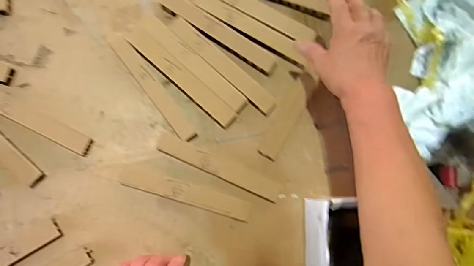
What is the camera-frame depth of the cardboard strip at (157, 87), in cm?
49.3
